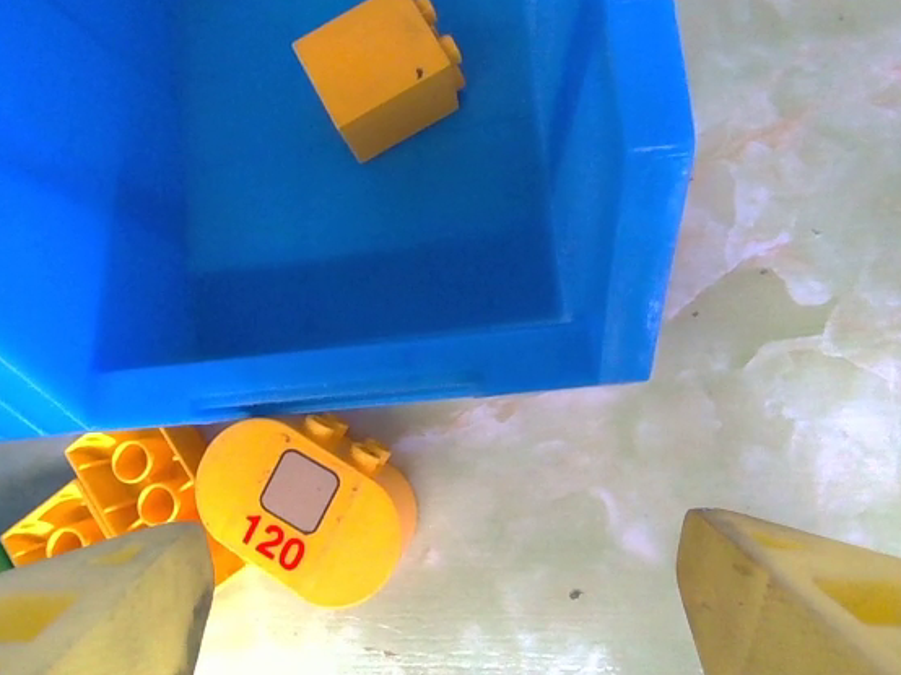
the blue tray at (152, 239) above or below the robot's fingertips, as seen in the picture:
Above
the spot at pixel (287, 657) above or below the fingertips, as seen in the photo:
Below
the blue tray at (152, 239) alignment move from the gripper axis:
Left 9.0 cm; up 0.6 cm
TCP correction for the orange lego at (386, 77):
Left 1.5 cm; up 5.3 cm
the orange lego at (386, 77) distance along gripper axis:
12.7 cm
